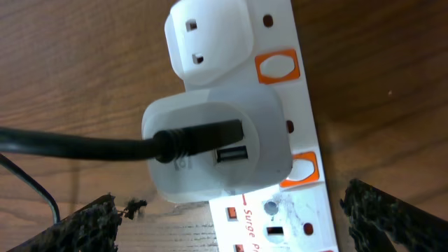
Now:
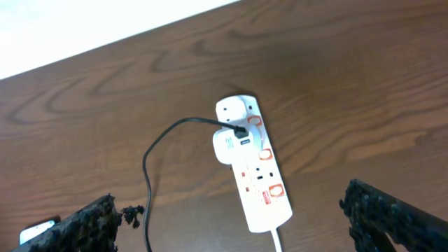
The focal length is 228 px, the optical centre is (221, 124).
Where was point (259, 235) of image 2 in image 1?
out of view
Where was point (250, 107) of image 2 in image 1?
[267, 20]
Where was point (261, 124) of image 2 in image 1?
[297, 75]
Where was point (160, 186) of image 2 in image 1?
[81, 188]
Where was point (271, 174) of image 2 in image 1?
[307, 228]
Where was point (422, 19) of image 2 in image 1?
out of view
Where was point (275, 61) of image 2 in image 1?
out of view
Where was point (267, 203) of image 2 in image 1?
out of view
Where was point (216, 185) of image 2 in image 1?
[180, 205]
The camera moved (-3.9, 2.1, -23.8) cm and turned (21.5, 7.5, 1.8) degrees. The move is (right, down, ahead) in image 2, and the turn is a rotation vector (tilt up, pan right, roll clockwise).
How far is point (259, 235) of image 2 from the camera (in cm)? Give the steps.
Match in image 1: out of view, so can't triangulate
Depth ≈ 33.8 cm
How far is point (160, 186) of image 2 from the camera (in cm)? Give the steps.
Match in image 1: (81, 188)
Lens distortion: small
With the camera's turn undone = (81, 188) rotated by (-21.5, -7.5, -1.8) degrees = (0, 319)
Shift in x = 0 - 160 = -160 px
Pixels from centre = 0 - 221 = -221 px
Depth = (focal length · move right - pixels from centre · move ahead) / shift = (228 · (-3.9) - (-221) · (-23.8)) / (-160) = (-889.2 - 5259.8) / (-160) = -6149 / (-160) = 38.4 cm
